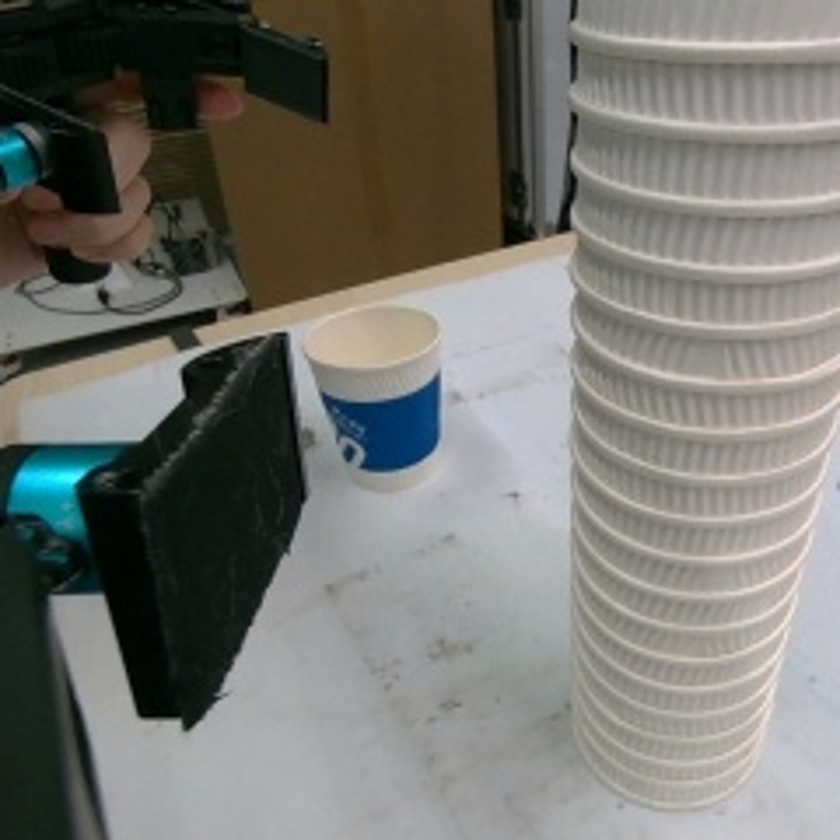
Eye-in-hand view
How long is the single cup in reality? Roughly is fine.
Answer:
around 11 cm
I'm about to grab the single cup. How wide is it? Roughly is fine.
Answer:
around 6 cm
